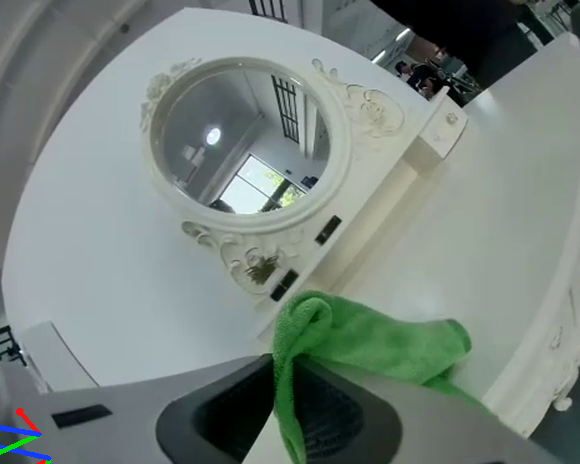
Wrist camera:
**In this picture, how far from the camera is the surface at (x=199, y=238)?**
About 47.3 cm.

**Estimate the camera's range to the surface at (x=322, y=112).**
The depth is 47.3 cm.

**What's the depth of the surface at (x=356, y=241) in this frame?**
Approximately 44.6 cm.

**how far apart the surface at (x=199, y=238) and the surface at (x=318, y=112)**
Close to 47.2 cm.

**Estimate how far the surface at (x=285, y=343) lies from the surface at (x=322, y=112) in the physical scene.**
I get 54.9 cm.

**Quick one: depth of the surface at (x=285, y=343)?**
Somewhere near 9.5 cm.

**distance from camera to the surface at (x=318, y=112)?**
The camera is 48.9 cm from the surface at (x=318, y=112).

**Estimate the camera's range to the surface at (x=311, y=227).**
About 46.3 cm.

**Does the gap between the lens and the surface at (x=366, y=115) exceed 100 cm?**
No.

